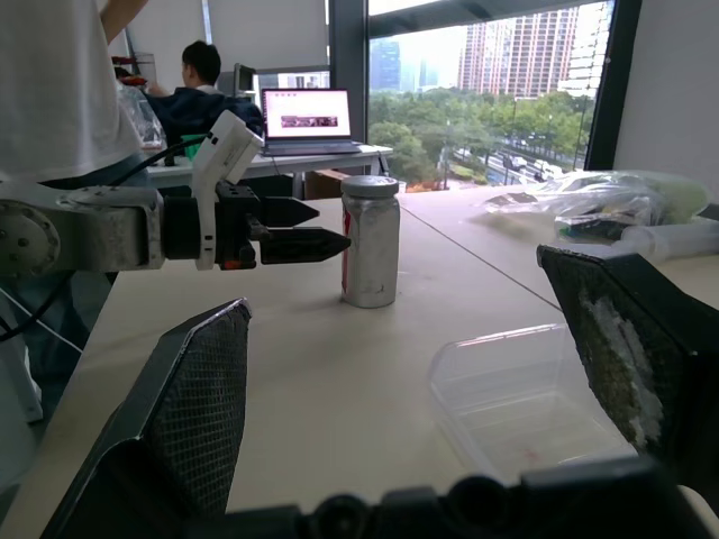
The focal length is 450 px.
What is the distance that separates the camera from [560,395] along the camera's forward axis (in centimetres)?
27.3

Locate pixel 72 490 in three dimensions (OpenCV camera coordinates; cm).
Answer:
(-3.5, 2.8, 5.4)

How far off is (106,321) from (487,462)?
310 millimetres

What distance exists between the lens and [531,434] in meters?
0.241

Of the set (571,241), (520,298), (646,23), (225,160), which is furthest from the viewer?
(646,23)

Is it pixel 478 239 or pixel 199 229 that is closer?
pixel 199 229

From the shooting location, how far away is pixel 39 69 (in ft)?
2.974

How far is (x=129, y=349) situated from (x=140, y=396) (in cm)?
29.6

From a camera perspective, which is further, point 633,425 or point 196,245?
point 196,245

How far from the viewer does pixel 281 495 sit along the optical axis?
210 millimetres

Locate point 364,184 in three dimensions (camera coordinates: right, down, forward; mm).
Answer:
(8, -69, 364)

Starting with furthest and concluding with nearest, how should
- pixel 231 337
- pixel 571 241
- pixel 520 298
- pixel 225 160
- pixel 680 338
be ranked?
pixel 571 241
pixel 520 298
pixel 225 160
pixel 231 337
pixel 680 338

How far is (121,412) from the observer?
6.3 centimetres

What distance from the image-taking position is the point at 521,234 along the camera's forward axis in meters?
0.594

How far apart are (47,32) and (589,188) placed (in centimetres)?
107.2

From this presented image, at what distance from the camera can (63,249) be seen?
10.88 inches

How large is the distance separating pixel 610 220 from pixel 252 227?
45.8 centimetres

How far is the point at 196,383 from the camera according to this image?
0.072 meters

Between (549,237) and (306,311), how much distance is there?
366 mm

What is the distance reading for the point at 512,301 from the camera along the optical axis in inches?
16.21

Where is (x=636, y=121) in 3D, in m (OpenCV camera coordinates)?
(0.547, -0.286, 0.848)

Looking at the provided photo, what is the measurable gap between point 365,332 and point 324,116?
152.1 centimetres

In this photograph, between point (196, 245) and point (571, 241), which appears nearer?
point (196, 245)
